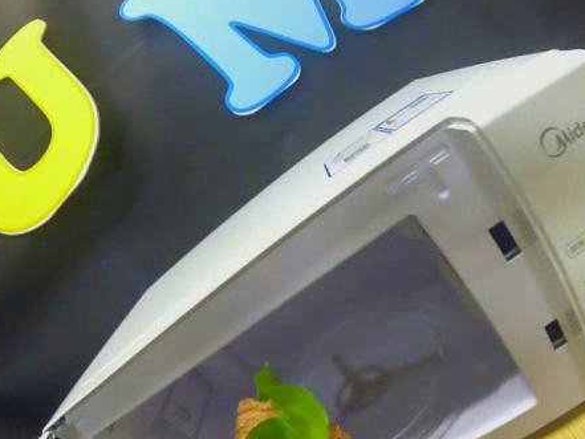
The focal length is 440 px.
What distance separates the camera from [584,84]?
140 millimetres

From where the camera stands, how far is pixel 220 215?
0.547 metres

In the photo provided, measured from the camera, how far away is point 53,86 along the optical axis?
52.0 centimetres

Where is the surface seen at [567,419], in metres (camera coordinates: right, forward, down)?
(0.199, 0.223, 0.147)

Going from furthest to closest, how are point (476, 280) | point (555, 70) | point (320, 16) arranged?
point (320, 16), point (476, 280), point (555, 70)

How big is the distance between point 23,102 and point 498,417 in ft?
2.328

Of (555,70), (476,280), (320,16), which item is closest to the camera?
(555,70)

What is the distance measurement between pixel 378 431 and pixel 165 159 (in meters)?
0.441

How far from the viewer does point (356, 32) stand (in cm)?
50.3

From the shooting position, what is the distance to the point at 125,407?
21.2cm

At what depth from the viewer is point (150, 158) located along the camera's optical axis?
538mm

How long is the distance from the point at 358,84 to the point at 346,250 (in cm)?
39.9

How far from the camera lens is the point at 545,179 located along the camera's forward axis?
152 millimetres

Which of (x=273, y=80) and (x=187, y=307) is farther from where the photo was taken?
(x=273, y=80)

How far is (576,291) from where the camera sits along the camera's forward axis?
0.546 ft

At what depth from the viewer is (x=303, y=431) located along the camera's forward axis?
0.360ft

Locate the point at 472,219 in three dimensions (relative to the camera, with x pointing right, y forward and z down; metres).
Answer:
(0.079, 0.176, -0.003)

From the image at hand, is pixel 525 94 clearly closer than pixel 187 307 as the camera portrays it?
Yes

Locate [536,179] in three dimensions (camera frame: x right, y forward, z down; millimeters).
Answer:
(98, 153, -23)

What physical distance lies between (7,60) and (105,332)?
20.52 inches

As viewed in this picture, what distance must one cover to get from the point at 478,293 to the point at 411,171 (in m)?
0.077

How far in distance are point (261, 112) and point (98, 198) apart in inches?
10.00
